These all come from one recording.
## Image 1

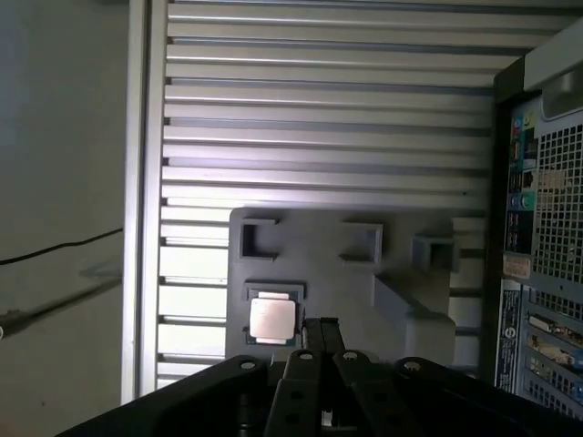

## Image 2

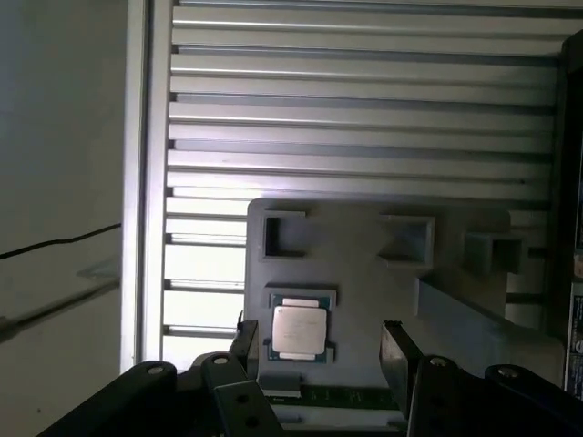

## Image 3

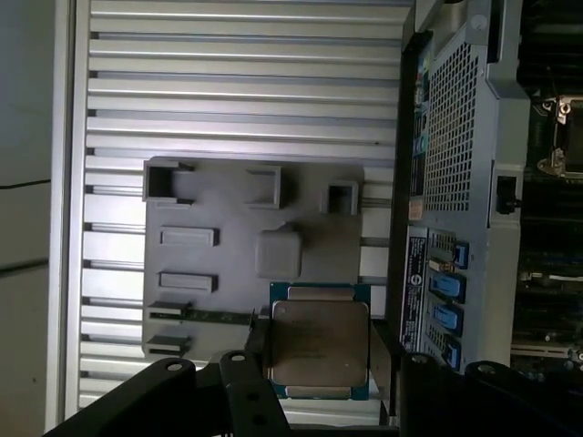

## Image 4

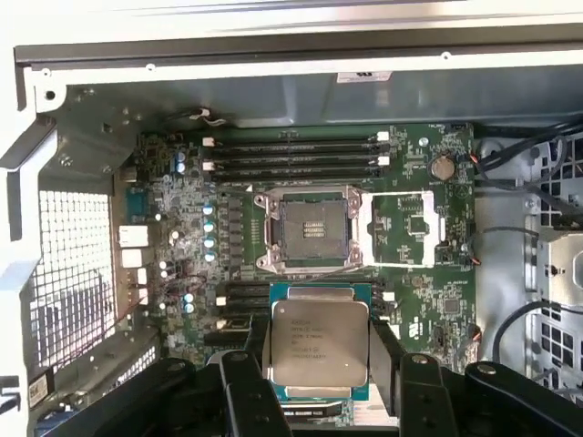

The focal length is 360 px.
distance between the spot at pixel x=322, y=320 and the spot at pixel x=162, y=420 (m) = 0.081
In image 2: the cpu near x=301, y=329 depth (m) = 0.284
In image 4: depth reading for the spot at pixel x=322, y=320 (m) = 0.160
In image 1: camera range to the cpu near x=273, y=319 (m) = 0.338
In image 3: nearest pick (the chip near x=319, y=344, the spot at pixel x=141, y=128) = chip near x=319, y=344
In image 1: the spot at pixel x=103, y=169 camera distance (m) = 1.189
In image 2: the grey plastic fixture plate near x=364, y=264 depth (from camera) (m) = 0.297
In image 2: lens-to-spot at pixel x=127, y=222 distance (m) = 0.303
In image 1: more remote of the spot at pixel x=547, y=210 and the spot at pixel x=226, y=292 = spot at pixel x=226, y=292
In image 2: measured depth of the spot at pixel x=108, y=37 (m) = 1.113
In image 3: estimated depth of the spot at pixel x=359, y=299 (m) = 0.163
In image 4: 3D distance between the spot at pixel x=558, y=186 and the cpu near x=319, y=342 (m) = 0.267
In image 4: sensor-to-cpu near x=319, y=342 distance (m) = 0.159
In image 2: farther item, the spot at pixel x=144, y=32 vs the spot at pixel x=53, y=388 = spot at pixel x=53, y=388
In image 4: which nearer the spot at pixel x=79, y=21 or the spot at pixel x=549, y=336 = spot at pixel x=79, y=21
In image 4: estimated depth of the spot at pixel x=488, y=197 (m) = 0.332
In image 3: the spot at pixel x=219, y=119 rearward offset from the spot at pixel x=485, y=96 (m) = 0.167
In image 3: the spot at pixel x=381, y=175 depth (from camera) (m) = 0.360
